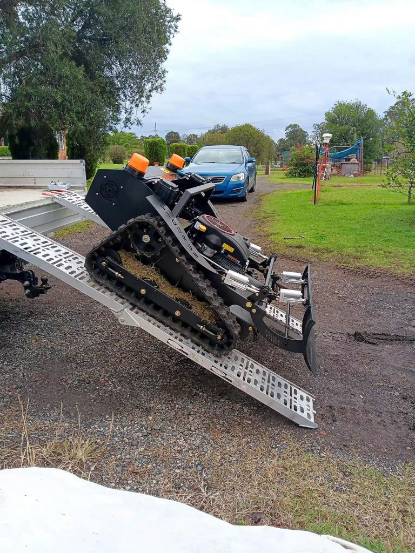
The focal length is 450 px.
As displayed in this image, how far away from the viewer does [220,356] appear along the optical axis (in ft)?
11.1

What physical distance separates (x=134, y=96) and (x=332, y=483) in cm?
1731

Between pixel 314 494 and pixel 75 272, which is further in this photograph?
pixel 75 272

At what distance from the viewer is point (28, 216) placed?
14.0ft

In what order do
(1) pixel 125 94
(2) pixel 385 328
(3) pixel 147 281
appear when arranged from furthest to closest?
1. (1) pixel 125 94
2. (2) pixel 385 328
3. (3) pixel 147 281

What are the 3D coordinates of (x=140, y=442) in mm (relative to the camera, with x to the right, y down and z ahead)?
(-439, 1081, 2939)

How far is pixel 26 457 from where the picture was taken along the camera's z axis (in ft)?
8.97

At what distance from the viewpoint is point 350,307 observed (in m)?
5.49

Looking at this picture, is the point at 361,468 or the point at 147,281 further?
the point at 147,281

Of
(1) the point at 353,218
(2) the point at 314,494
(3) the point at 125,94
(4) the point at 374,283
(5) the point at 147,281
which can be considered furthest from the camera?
(3) the point at 125,94

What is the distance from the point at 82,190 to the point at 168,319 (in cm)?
318

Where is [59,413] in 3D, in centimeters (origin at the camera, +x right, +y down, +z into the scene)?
(-106, 98, 322)

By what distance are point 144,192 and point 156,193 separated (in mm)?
99

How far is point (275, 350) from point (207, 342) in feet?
3.97

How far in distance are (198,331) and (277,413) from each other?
84 centimetres

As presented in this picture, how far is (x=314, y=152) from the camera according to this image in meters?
25.0

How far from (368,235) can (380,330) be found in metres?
4.31

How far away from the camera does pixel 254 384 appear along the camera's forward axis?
10.9ft

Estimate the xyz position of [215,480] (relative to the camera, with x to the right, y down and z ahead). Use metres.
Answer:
(0.05, 1.20, 2.63)

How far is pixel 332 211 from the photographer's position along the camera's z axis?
11.5 meters

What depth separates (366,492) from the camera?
256 cm

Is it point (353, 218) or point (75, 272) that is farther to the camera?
point (353, 218)

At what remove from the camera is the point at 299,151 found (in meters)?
25.7
